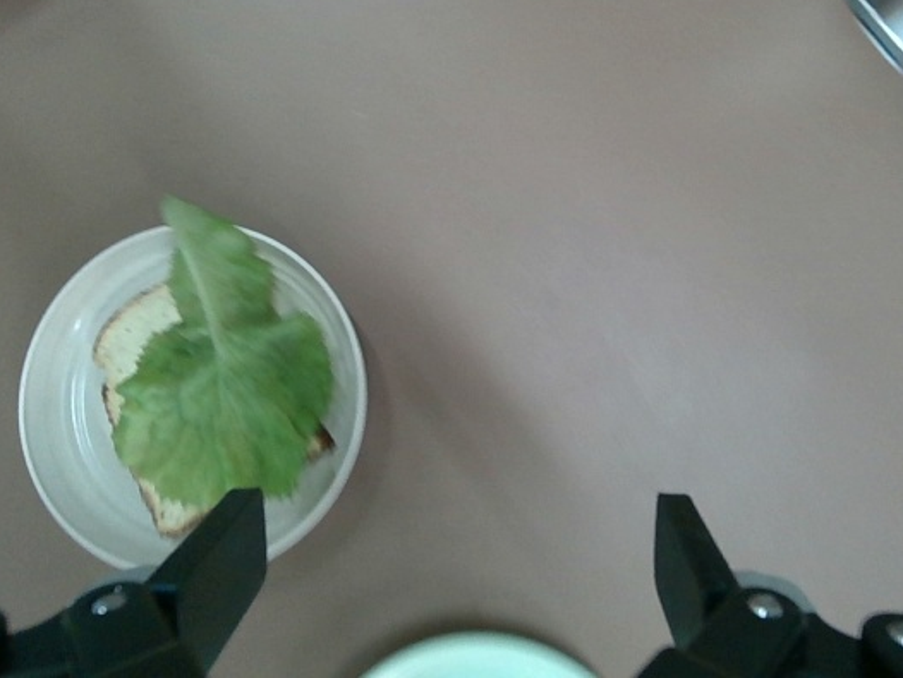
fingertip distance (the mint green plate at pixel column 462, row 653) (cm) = 24.4
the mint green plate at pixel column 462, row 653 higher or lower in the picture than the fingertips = lower
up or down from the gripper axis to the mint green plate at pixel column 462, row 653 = down
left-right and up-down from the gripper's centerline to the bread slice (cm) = left 20.0, up 0.7
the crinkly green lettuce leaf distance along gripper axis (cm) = 16.7
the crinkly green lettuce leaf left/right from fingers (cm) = left 13.0
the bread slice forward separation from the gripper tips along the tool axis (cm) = 23.0
